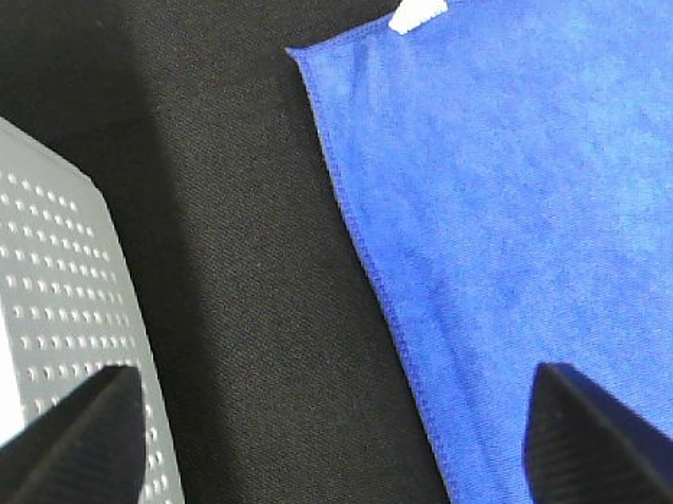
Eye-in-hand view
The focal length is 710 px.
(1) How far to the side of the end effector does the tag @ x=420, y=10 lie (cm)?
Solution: right: 4.8 centimetres
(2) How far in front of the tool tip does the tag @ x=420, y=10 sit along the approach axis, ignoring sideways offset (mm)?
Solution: 281 millimetres
